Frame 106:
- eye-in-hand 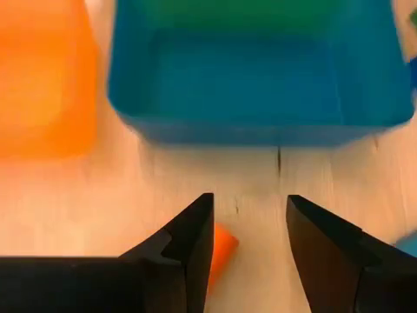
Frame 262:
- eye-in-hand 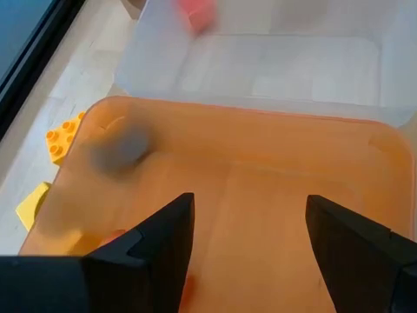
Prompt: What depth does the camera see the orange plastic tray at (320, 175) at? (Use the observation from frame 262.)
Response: 19.5cm.

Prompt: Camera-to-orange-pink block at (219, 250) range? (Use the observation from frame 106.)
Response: Maybe 18.1cm.

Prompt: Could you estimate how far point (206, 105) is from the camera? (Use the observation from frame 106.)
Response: Roughly 22.8cm from the viewpoint.

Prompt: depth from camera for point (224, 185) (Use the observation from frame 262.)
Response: Maybe 21.0cm.

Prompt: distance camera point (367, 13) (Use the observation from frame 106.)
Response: Point (367, 13) sits about 21.3cm away.

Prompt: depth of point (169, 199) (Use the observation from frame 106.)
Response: Roughly 20.6cm.

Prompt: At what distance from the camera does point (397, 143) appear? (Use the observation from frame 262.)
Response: 13.4cm or so.

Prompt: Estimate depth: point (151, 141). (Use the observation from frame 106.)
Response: 21.1cm.

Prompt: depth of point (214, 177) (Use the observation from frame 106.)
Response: Roughly 21.4cm from the viewpoint.

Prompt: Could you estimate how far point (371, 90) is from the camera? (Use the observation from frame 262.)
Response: 21.2cm, roughly.

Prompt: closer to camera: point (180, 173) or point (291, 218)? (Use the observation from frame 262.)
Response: Point (291, 218), it seems.

